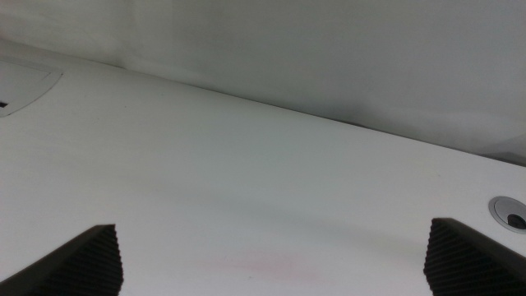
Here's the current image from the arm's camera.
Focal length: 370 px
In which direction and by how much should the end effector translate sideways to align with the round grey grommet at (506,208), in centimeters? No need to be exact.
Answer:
29 centimeters right, more or less.
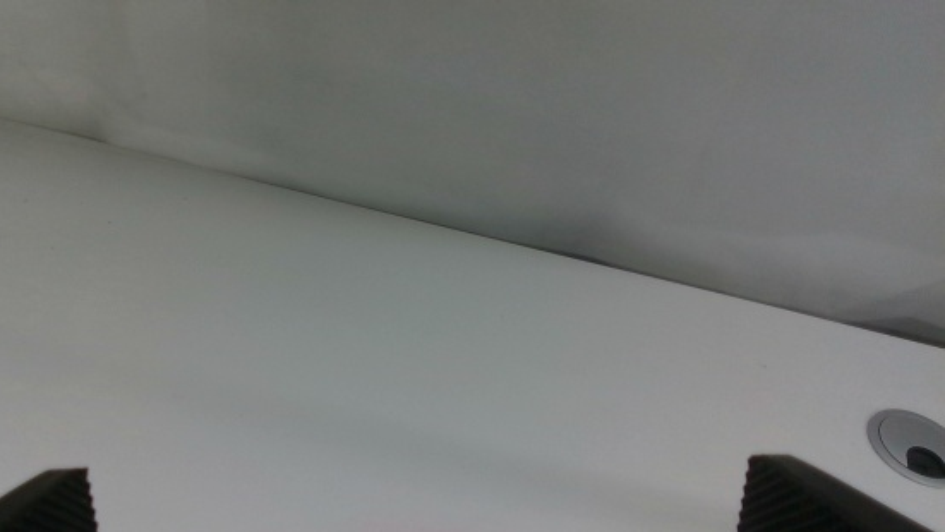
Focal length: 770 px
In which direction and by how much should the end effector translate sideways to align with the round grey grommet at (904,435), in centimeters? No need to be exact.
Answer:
29 centimeters right, more or less.
